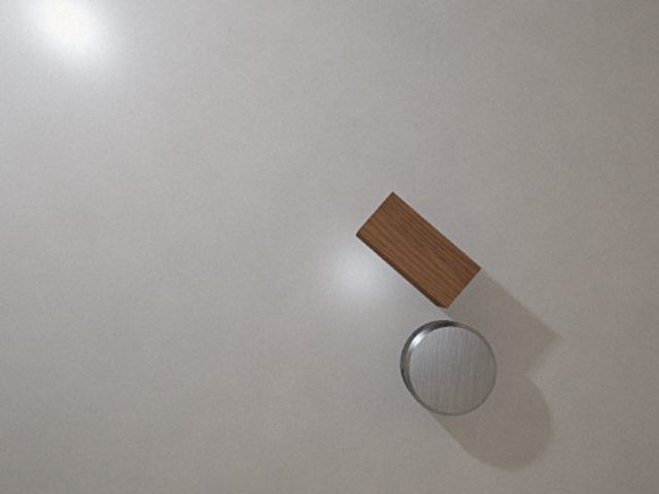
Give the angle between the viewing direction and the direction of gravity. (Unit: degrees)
4 degrees.

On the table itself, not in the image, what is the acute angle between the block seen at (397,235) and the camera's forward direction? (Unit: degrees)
48 degrees.

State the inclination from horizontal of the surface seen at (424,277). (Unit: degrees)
0 degrees.

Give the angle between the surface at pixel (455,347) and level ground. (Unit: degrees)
0 degrees.

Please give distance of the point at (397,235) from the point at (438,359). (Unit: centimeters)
11.9 cm.

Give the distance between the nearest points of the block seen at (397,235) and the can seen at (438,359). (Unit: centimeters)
1.3 cm.

